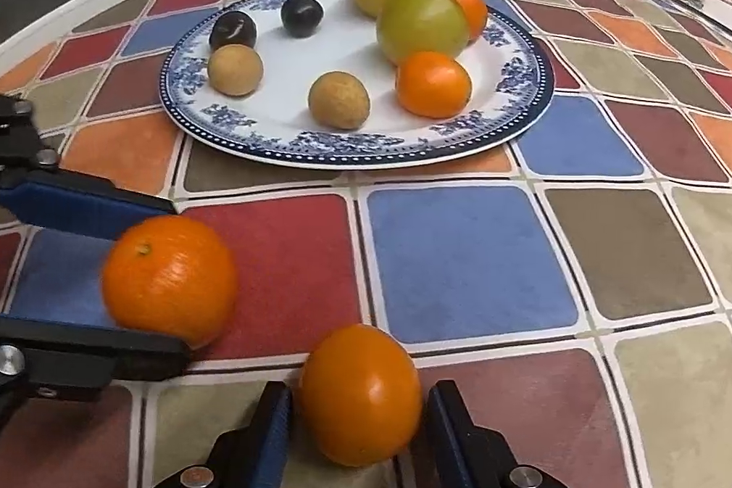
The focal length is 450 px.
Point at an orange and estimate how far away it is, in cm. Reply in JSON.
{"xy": [359, 396], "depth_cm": 10.2}
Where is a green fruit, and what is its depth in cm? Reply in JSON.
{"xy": [419, 17], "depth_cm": 18.9}
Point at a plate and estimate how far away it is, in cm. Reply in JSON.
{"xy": [270, 125], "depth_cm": 18.5}
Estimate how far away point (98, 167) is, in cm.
18.6
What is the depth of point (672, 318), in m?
0.141
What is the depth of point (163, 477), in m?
0.112
